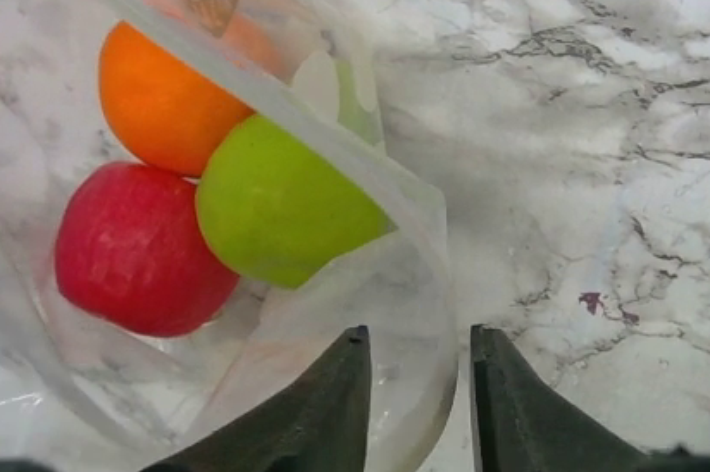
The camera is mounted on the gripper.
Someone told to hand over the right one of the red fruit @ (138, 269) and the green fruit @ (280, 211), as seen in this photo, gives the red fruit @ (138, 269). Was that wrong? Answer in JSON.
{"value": "yes"}
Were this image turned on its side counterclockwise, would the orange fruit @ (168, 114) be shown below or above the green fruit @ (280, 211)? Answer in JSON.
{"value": "below"}
